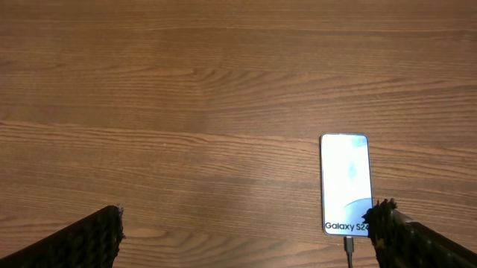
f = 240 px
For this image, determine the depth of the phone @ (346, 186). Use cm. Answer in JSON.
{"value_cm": 37.9}
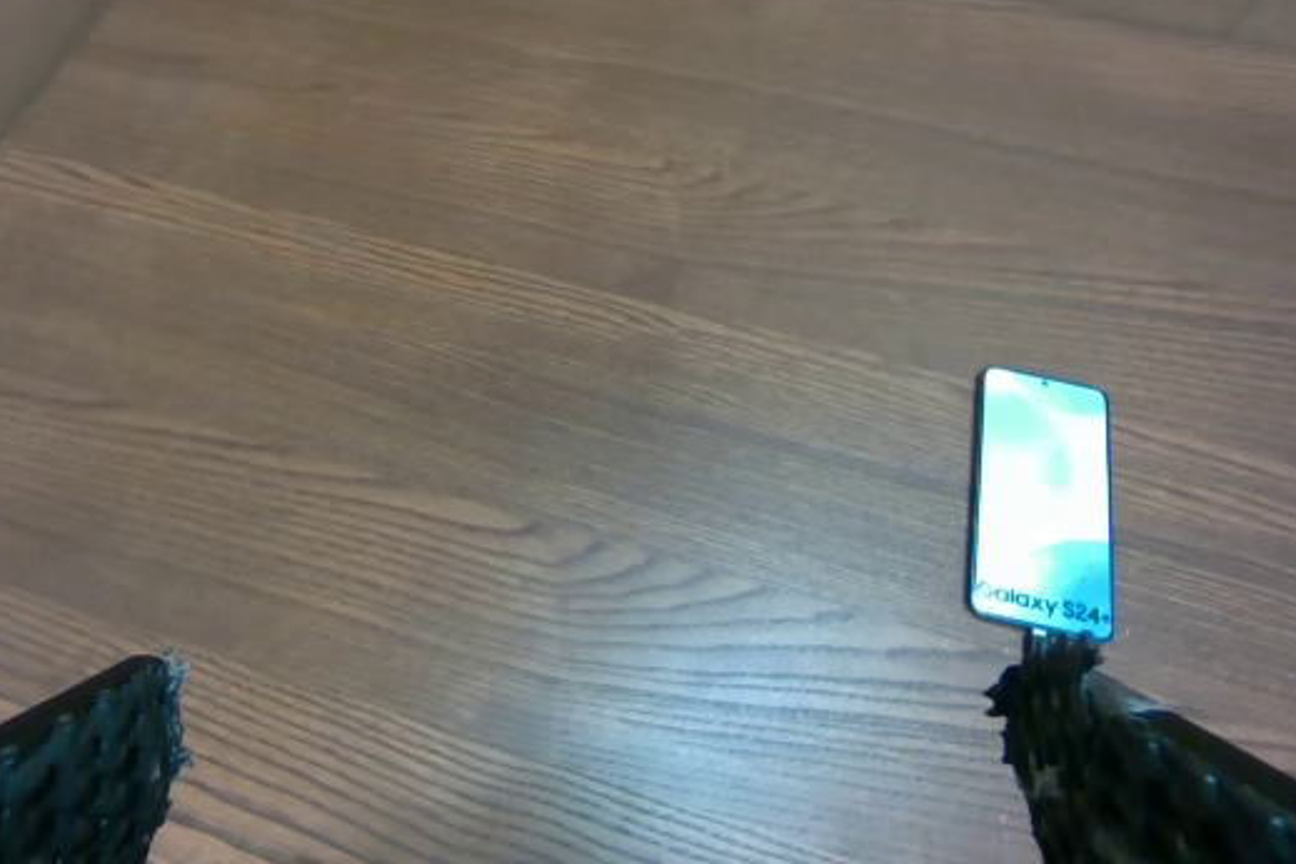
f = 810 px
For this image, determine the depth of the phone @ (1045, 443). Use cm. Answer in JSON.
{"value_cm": 48.0}
